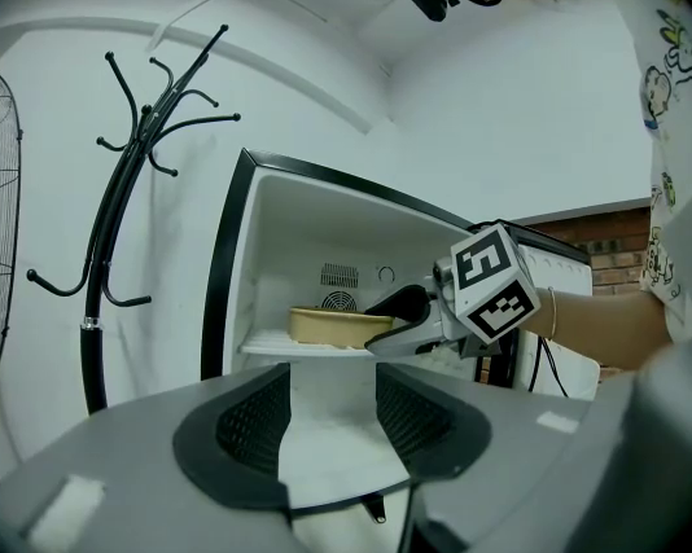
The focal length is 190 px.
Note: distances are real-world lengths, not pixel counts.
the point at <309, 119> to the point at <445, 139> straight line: 26.5 inches
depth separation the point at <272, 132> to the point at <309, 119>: 3.9 inches
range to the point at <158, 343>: 15.5 inches
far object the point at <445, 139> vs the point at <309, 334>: The point at <445, 139>
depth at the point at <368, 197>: 9.1 inches
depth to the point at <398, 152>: 41.0 inches
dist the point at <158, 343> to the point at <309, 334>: 19.6 inches
